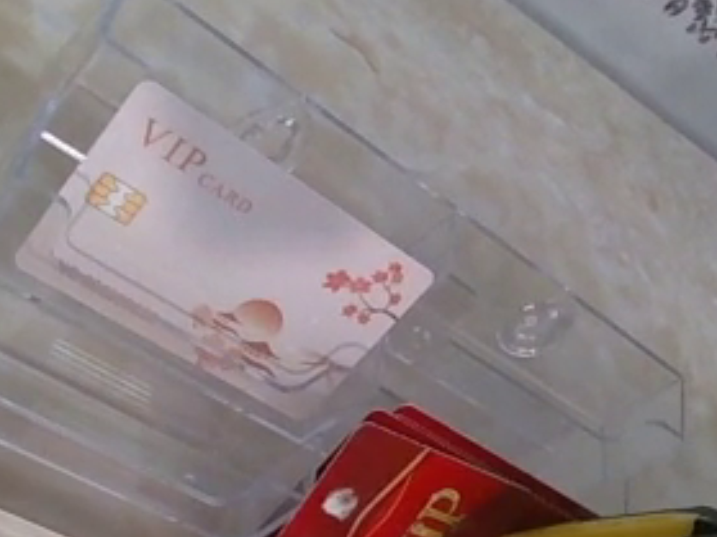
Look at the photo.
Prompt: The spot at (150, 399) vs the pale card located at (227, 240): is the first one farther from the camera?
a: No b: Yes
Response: b

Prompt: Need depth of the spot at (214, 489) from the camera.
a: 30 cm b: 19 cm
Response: a

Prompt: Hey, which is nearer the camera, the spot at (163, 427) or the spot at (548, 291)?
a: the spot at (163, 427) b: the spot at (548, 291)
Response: a

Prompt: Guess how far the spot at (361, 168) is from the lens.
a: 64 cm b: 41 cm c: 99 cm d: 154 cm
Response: b

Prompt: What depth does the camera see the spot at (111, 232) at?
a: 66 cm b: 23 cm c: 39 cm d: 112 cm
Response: b

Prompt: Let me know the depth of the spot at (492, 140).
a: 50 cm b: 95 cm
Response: a

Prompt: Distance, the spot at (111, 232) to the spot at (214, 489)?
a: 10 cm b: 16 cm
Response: a

